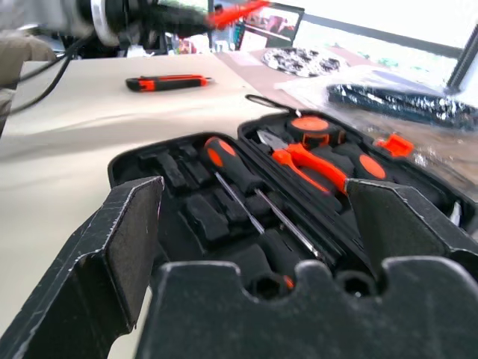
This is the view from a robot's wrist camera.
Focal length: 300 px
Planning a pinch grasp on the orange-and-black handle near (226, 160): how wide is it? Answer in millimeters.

I'd say 25 millimeters.

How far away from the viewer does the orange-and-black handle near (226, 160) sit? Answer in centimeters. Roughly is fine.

30 centimeters or so.

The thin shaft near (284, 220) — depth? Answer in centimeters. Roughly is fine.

Approximately 25 centimeters.

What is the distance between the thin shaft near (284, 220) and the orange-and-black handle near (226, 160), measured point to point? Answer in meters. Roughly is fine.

Best guess: 0.09 meters.

